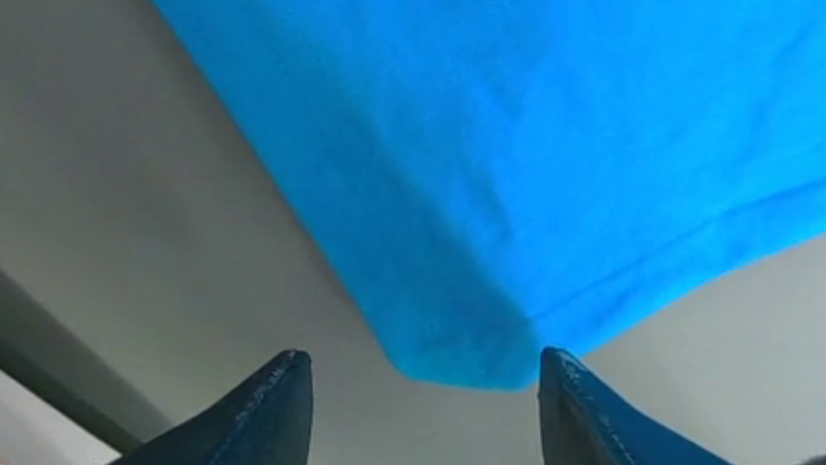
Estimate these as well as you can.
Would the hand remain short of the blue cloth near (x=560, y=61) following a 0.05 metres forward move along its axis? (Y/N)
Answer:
N
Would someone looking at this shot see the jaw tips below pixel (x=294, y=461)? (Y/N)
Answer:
N
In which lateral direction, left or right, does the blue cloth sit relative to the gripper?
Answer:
right
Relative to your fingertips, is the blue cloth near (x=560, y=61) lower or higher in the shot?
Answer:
higher
